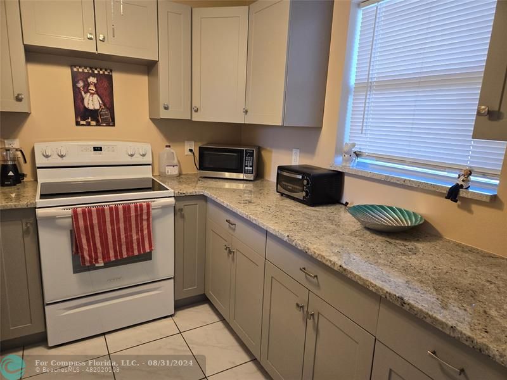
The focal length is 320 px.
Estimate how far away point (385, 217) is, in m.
1.592
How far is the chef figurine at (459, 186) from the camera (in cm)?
141.1
